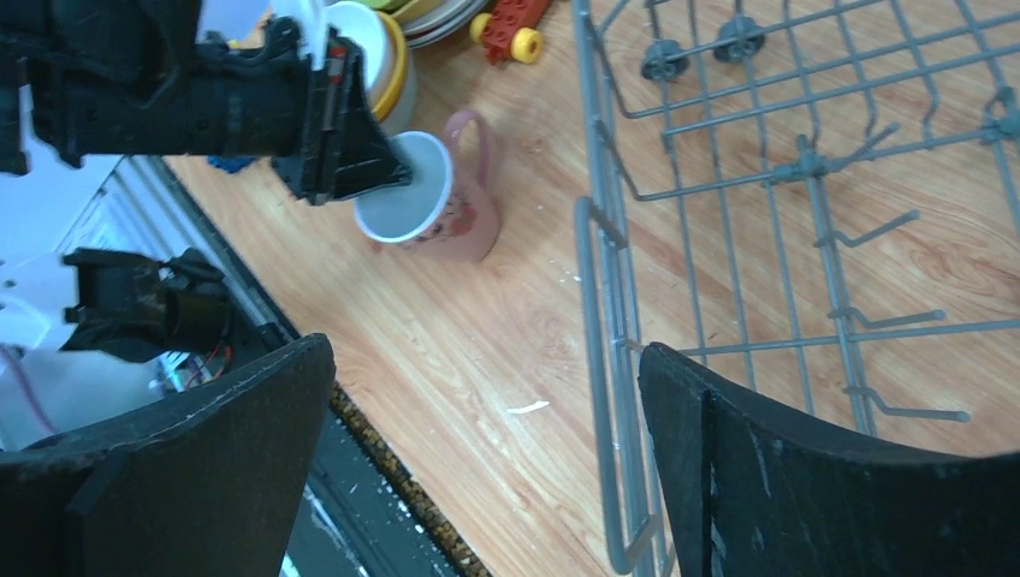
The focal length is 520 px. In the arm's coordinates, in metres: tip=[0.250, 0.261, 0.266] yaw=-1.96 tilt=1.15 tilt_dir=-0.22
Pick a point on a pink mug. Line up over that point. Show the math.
Pink mug: pixel (433, 216)
Going straight down, the gripper lands at: (623, 385)
Offset right in the image ≈ -0.101 m
Offset up in the image ≈ 0.107 m
Image right, in the arm's axes = (cos(yaw), sin(yaw)) = (cos(-1.96), sin(-1.96)) = (-0.379, -0.925)
Image up, in the arm's axes = (-sin(yaw), cos(yaw)) = (0.925, -0.379)
Move = offset right × image right + offset up × image up = -0.101 × (-0.379, -0.925) + 0.107 × (0.925, -0.379) = (0.137, 0.053) m
Target = tip + move = (0.250, 0.261) + (0.137, 0.053) = (0.387, 0.314) m
Length of the move = √(0.137² + 0.053²) = 0.147 m
Lined up to begin with (within 0.02 m)? 0.147 ≥ 0.02, so no
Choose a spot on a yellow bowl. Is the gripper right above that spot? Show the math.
Yellow bowl: pixel (391, 95)
Going straight down, the gripper lands at: (623, 385)
Offset right in the image ≈ -0.158 m
Offset up in the image ≈ 0.228 m
Image right, in the arm's axes = (cos(yaw), sin(yaw)) = (cos(-1.96), sin(-1.96)) = (-0.379, -0.925)
Image up, in the arm's axes = (-sin(yaw), cos(yaw)) = (0.925, -0.379)
Move = offset right × image right + offset up × image up = -0.158 × (-0.379, -0.925) + 0.228 × (0.925, -0.379) = (0.271, 0.060) m
Target = tip + move = (0.250, 0.261) + (0.271, 0.060) = (0.521, 0.321) m
Length of the move = √(0.271² + 0.060²) = 0.278 m
Lined up (within 0.02 m)? 0.278 ≥ 0.02, so no
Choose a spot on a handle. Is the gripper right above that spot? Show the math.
Handle: pixel (466, 114)
Going straight down, the gripper lands at: (623, 385)
Offset right in the image ≈ -0.125 m
Offset up in the image ≈ 0.241 m
Image right, in the arm's axes = (cos(yaw), sin(yaw)) = (cos(-1.96), sin(-1.96)) = (-0.379, -0.925)
Image up, in the arm's axes = (-sin(yaw), cos(yaw)) = (0.925, -0.379)
Move = offset right × image right + offset up × image up = -0.125 × (-0.379, -0.925) + 0.241 × (0.925, -0.379) = (0.270, 0.024) m
Target = tip + move = (0.250, 0.261) + (0.270, 0.024) = (0.520, 0.285) m
Length of the move = √(0.270² + 0.024²) = 0.271 m
Lined up (within 0.02 m)? 0.271 ≥ 0.02, so no
